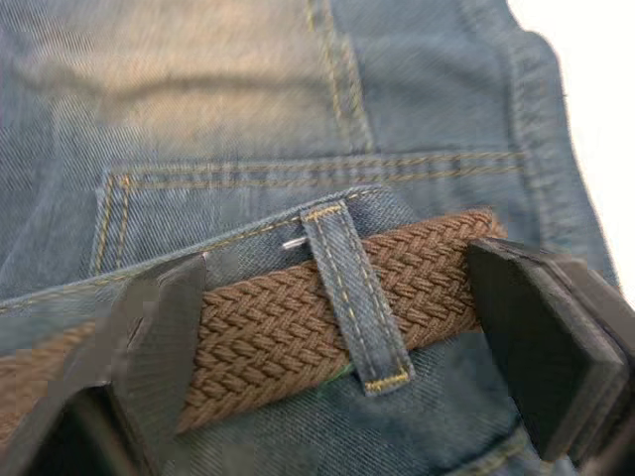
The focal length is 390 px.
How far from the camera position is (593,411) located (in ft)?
0.199

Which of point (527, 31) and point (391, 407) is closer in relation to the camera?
point (391, 407)

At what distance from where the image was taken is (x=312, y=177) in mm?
127

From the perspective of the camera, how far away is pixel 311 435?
0.313 feet

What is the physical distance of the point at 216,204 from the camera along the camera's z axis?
0.397 feet

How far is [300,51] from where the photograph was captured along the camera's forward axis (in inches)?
5.55

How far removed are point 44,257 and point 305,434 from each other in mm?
89

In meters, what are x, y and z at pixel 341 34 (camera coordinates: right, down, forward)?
(0.009, -0.075, 0.145)

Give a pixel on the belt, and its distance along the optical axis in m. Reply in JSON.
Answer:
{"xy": [254, 331], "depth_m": 0.094}

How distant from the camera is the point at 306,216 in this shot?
108 mm

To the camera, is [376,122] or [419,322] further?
[376,122]

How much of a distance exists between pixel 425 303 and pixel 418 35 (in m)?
0.105

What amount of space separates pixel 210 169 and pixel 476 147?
0.293 ft

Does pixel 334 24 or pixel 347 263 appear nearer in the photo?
pixel 347 263

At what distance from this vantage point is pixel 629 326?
59mm

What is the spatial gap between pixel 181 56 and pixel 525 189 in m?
0.128

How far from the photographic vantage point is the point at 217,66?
0.137 metres

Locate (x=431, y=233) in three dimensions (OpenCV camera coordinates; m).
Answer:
(0.030, 0.000, 0.103)
